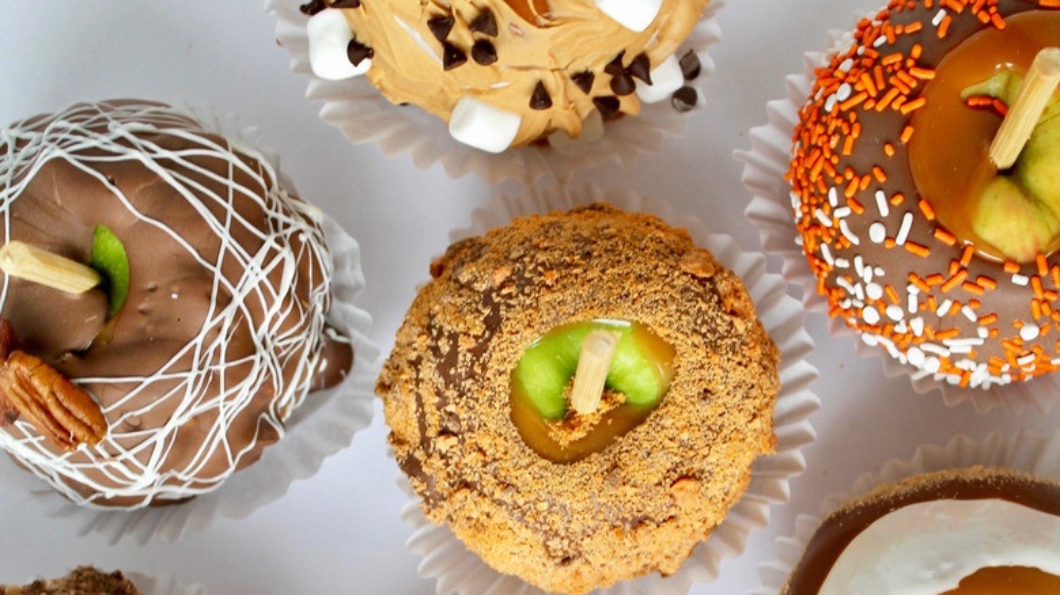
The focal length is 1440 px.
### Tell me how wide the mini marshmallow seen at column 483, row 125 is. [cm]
1.0

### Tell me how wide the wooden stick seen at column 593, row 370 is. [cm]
0.6

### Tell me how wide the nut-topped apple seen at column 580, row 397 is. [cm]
8.2

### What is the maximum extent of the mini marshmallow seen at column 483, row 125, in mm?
15

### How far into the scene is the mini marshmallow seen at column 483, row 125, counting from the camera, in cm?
31.8

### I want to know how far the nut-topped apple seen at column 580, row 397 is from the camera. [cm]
28.0

